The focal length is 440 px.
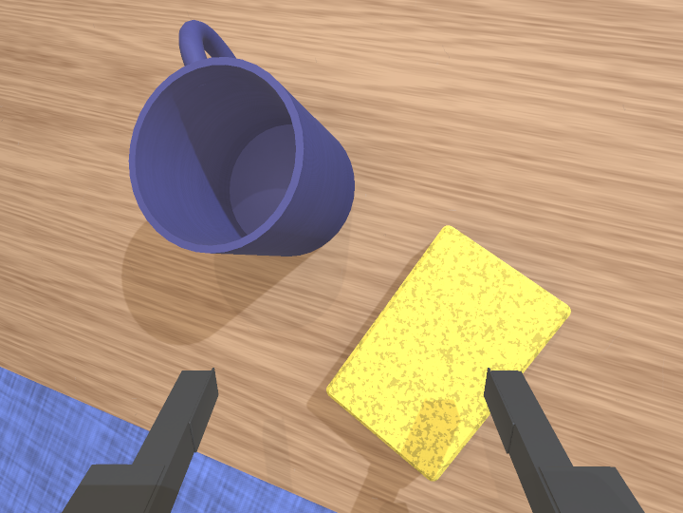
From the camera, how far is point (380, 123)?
234 mm

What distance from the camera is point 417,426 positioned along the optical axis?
20.2 centimetres

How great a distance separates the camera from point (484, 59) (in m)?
0.221

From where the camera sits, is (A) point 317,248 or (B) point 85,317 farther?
(B) point 85,317

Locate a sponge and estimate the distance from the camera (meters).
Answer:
(444, 350), 0.200 meters

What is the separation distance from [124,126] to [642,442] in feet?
1.066

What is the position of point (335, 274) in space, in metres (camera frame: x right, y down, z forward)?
(-0.003, 0.009, 0.239)

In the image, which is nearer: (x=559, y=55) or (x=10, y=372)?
(x=559, y=55)

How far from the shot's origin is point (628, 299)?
0.203m

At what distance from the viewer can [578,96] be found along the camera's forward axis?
0.210 m

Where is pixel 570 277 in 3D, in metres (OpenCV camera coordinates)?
(0.108, 0.010, 0.209)

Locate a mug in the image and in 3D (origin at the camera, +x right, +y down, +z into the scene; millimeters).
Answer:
(235, 159), at (-59, -55, 250)

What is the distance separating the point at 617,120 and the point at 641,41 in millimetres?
37

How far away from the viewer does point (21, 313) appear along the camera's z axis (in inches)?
11.63

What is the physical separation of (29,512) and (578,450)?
336 mm

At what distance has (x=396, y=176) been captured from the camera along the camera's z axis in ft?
0.759

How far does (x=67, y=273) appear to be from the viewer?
28.6cm

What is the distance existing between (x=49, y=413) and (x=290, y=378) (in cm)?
17.2

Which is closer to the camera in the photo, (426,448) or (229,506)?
(426,448)
